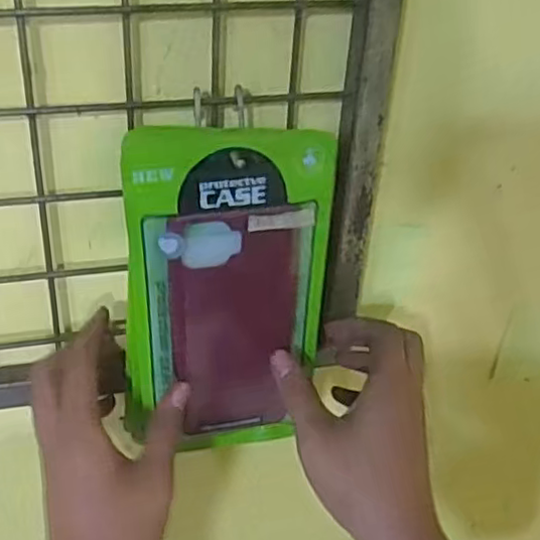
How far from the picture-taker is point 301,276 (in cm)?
39.5

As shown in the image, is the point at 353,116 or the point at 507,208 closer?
the point at 353,116

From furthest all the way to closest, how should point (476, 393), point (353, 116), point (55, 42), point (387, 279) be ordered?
point (476, 393)
point (387, 279)
point (353, 116)
point (55, 42)

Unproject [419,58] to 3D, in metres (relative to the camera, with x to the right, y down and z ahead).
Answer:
(0.090, -0.128, 0.415)

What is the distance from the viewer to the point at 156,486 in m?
0.34

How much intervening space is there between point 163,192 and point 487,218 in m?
0.26

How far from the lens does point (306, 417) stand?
364 millimetres

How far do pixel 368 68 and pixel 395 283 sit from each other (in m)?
0.17

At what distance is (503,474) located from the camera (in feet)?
2.12

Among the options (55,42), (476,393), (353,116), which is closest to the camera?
(55,42)

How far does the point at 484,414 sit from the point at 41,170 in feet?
1.45

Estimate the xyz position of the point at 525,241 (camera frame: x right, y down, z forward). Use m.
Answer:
(0.189, -0.021, 0.508)

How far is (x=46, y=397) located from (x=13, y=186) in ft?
0.40

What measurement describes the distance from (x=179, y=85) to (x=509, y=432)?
0.45m

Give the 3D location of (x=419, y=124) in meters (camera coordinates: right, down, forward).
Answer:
(0.095, -0.093, 0.436)

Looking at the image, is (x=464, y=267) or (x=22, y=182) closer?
(x=22, y=182)

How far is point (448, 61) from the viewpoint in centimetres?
42.6

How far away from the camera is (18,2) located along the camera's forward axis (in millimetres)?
322

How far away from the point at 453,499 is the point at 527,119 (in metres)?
0.37

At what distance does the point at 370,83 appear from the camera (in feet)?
1.26

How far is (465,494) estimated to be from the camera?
0.64 m

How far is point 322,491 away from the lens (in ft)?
1.14

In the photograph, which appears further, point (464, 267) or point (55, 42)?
point (464, 267)
